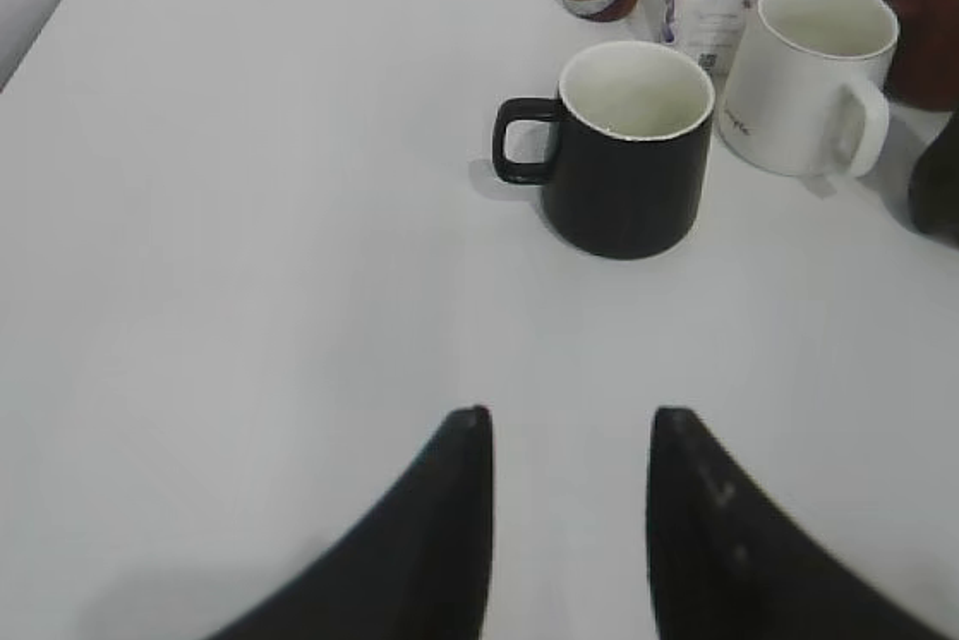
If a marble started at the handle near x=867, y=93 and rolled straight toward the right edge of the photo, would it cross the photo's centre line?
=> No.
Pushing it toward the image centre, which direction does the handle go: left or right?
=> Left.
